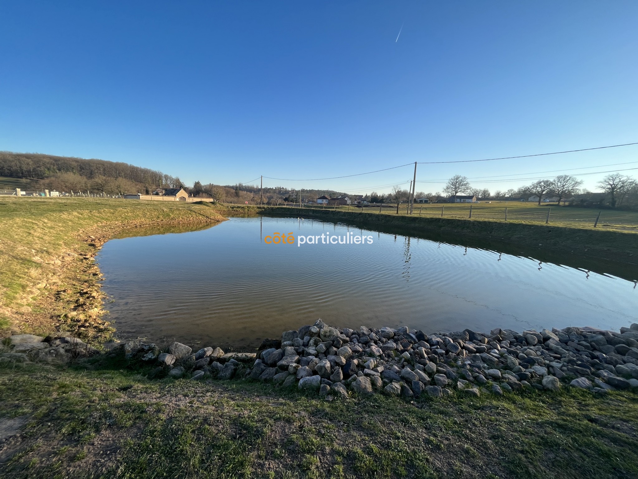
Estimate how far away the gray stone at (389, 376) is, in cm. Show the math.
Edge pixels: (382, 371), (400, 381)
Physical span ≈ 38.2 cm
Span in the image = √((400 - 382)² + (381 - 371)²) = 21 px
Focal length ≈ 250 px
Depth = focal length × physical span / span in the image = 250 × 38.2 / 21 = 454.8 cm
